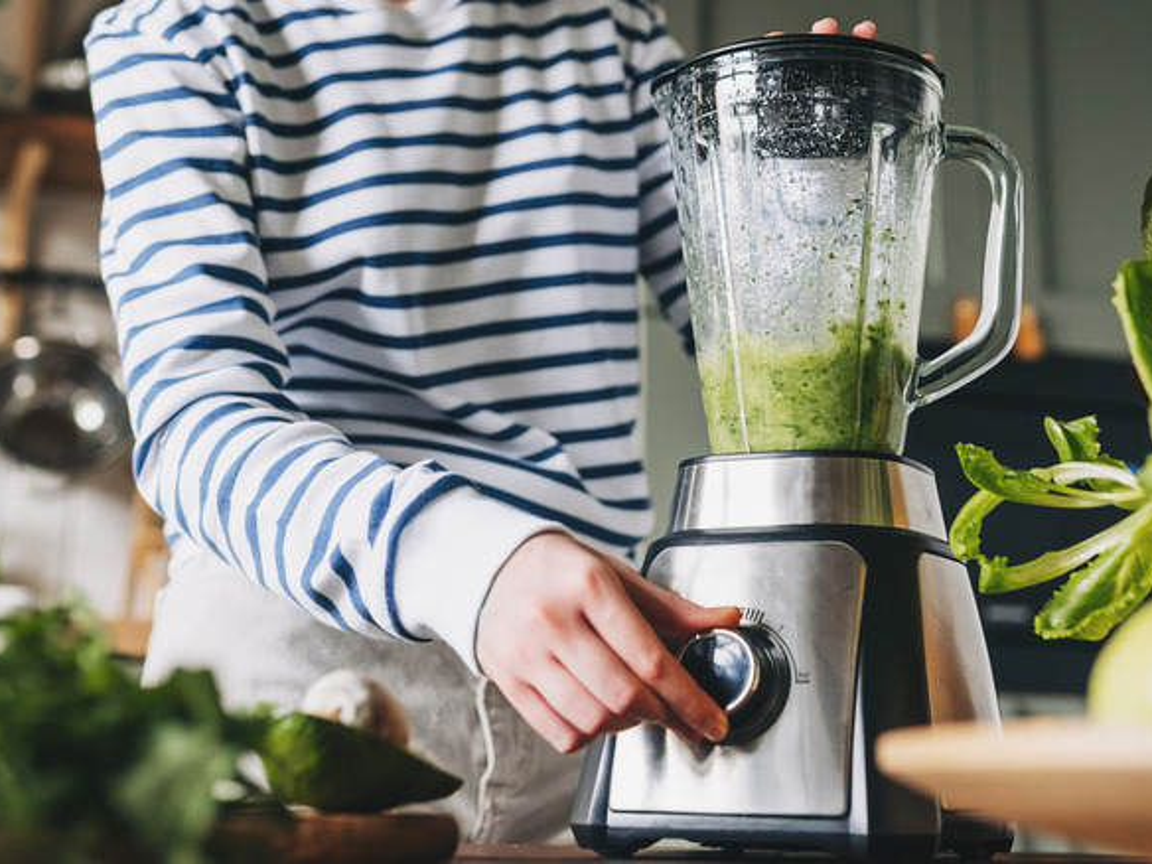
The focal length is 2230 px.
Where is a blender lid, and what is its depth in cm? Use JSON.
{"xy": [795, 54], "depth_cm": 109.6}
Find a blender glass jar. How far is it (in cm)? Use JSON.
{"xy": [823, 237], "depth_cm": 114.0}
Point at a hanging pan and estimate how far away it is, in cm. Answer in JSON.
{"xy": [44, 371], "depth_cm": 261.5}
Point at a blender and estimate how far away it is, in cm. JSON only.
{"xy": [815, 460], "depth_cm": 100.4}
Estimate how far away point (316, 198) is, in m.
1.33
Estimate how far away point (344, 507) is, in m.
1.04
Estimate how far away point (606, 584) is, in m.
0.94
